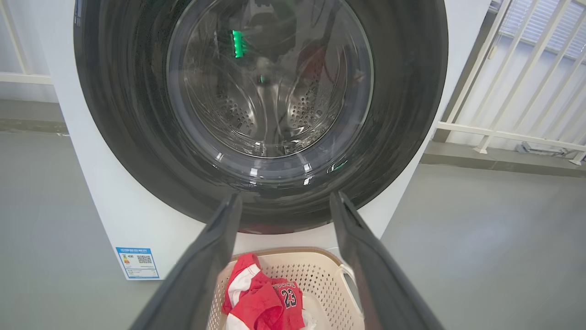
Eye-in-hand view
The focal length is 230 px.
Input: How far does the camera sit from pixel <517, 114>? (in cm)
Output: approximately 111cm
Input: Depth estimate for pixel <146, 256>, please. (in cm)
Output: approximately 44cm
Input: Distance, pixel <517, 114> to pixel <171, 96>? (in cm)
Output: approximately 156cm
Input: how about pixel <82, 263>, is it farther than 23cm from the camera
(Y/N)
Output: Y
Input: Camera distance of pixel <171, 96>? (in cm)
Output: approximately 30cm
Input: How much distance separates the camera from pixel <203, 91>? (in cm)
Output: approximately 32cm
